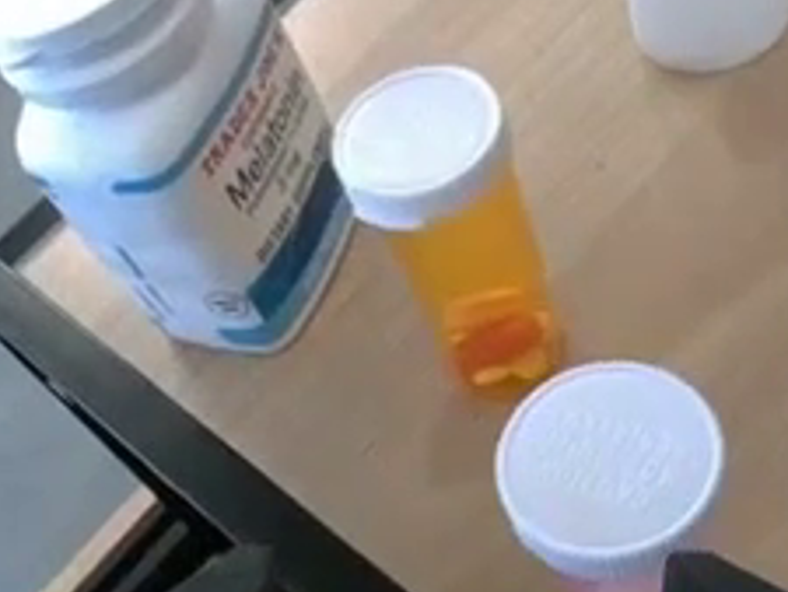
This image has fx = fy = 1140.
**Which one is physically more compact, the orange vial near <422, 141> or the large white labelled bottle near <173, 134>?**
orange vial

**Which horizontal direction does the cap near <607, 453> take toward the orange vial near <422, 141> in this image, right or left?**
left

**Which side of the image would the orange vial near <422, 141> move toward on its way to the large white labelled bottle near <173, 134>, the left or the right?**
left

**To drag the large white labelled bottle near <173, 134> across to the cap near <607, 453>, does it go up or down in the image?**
down

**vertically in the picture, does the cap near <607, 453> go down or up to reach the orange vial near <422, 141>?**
up

